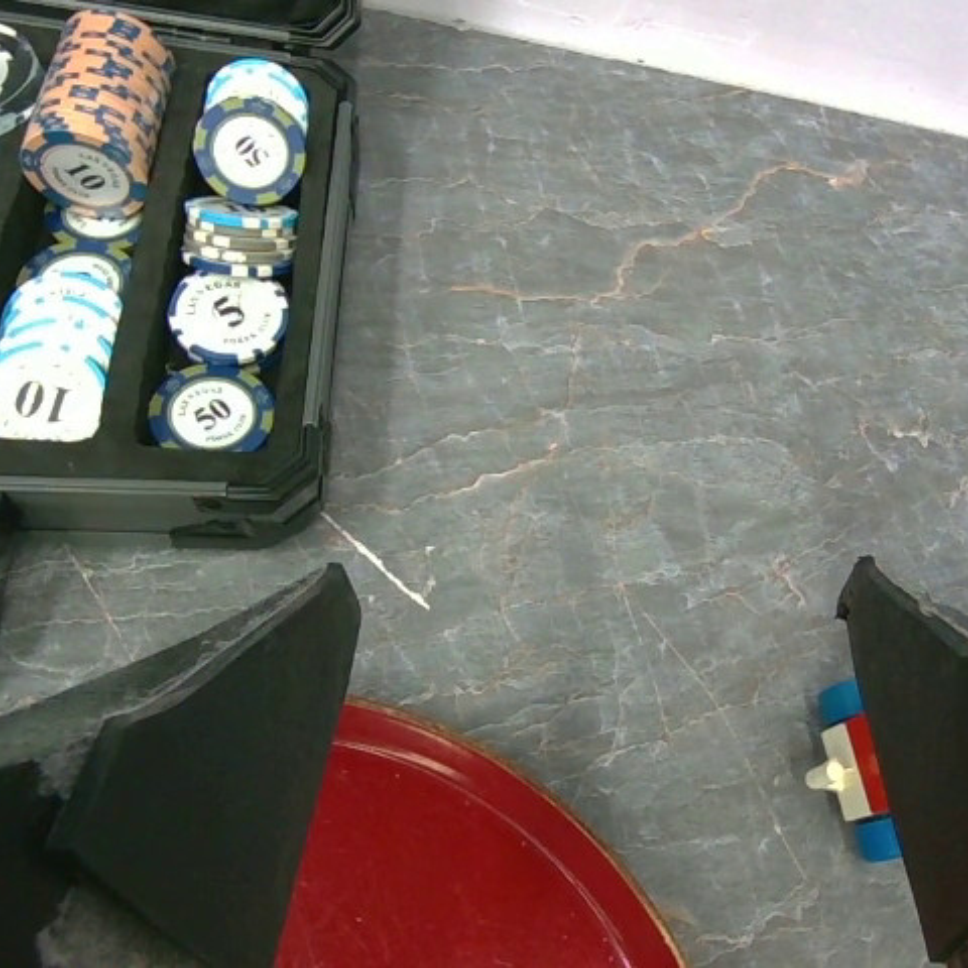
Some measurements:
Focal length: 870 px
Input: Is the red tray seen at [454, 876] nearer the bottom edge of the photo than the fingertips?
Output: yes
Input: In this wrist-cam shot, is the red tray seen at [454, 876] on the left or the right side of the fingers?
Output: left
